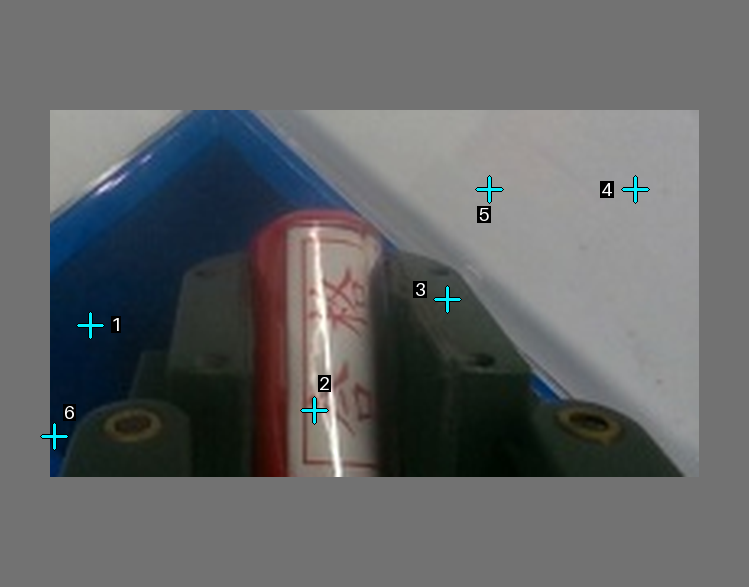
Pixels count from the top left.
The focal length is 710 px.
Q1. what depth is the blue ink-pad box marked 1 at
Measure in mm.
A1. 128 mm.

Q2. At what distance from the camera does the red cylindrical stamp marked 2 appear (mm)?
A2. 91 mm.

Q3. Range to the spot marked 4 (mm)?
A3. 182 mm.

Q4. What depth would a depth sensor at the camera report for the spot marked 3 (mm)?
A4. 93 mm.

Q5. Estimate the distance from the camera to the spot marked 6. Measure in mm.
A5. 120 mm.

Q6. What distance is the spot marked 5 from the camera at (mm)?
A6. 174 mm.

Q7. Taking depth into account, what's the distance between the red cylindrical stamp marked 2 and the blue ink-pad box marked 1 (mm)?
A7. 60 mm.

